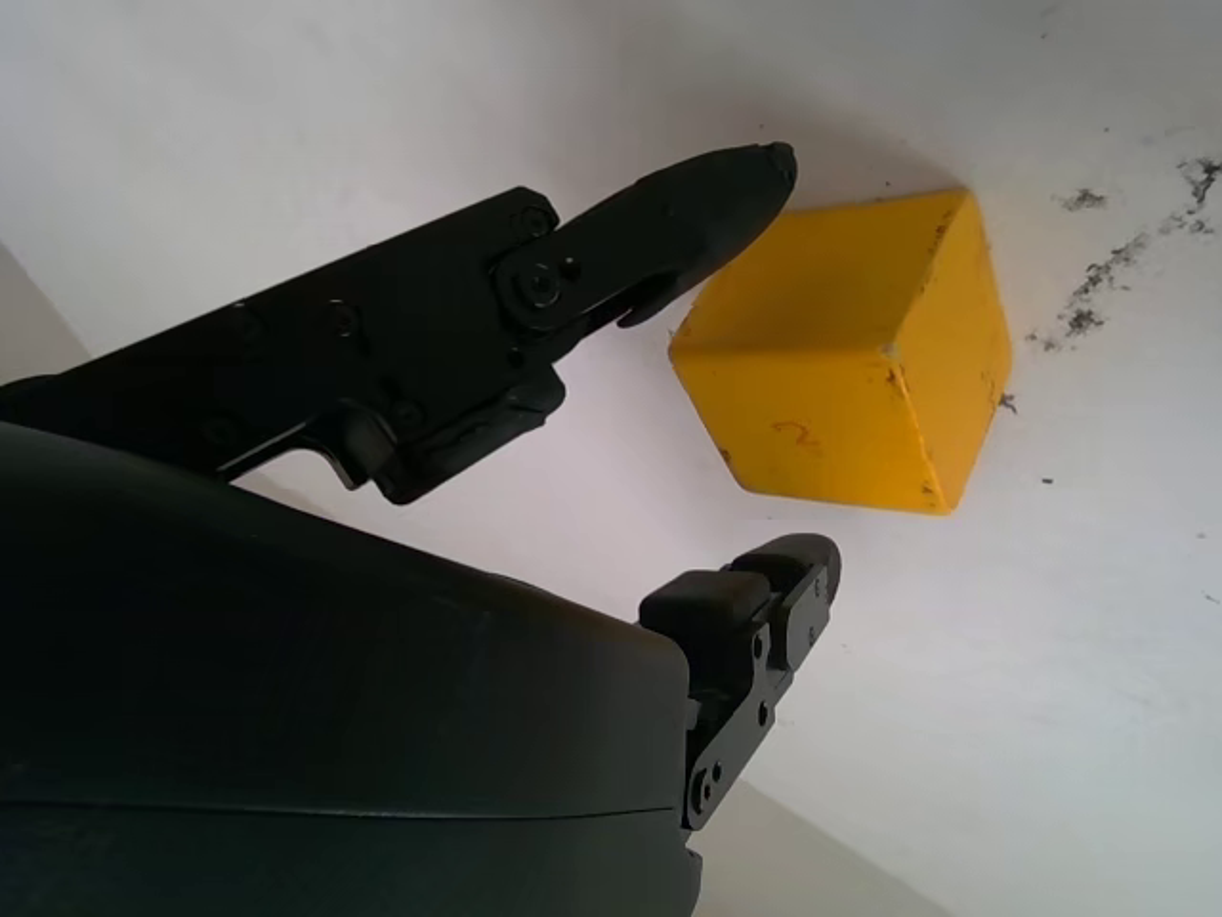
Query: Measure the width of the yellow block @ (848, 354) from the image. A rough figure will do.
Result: 7 centimetres
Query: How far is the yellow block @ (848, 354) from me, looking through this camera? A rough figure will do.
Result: 13 centimetres
